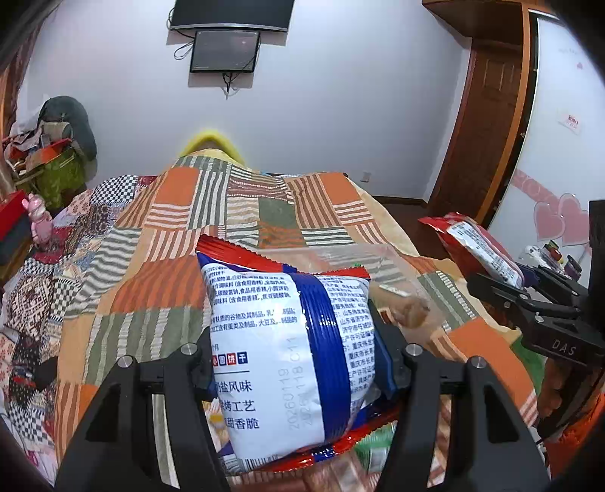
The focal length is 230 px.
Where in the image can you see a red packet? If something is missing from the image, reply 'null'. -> x=477, y=246
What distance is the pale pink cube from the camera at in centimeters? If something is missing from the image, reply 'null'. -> null
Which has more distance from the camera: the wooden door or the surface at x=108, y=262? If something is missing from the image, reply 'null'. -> The wooden door is more distant.
